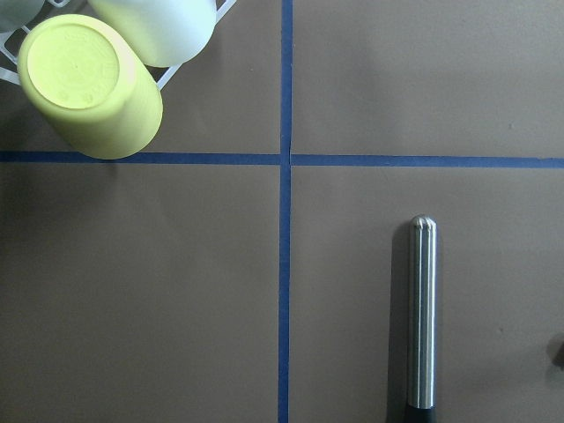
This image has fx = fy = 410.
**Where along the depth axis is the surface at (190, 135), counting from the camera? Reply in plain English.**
Roughly 36.6 cm from the viewpoint.

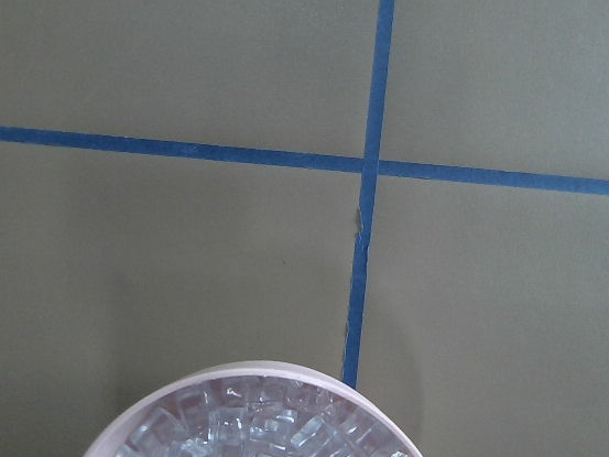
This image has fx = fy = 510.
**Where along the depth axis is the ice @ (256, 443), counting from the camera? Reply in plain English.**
Roughly 29.5 cm from the viewpoint.

